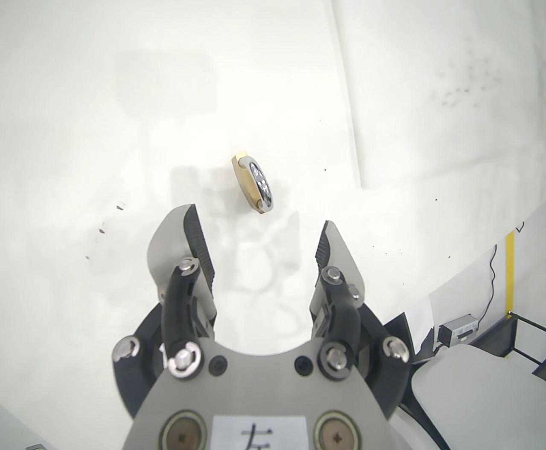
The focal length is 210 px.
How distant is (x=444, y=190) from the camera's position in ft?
0.74

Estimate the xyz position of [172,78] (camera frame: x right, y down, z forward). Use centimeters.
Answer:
(-6.8, -10.7, 14.4)

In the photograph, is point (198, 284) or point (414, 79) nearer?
point (198, 284)

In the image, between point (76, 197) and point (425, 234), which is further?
point (425, 234)

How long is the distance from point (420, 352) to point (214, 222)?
99.7 centimetres

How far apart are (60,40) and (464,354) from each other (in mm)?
640

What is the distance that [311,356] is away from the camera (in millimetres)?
62

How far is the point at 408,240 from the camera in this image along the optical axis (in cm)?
23.1

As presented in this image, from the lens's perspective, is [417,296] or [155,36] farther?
[417,296]

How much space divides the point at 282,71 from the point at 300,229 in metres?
0.13

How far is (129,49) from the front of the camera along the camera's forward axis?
133 millimetres

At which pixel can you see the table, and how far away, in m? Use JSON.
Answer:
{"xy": [86, 85], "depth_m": 0.133}

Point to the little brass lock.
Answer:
[253, 184]

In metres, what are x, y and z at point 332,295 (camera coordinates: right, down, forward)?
(0.027, 0.029, 0.084)

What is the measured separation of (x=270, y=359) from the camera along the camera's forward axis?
0.06m

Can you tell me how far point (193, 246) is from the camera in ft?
0.32

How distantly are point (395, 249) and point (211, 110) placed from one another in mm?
234

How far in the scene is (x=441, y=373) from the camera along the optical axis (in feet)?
1.04

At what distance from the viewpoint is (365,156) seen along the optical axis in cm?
19.2
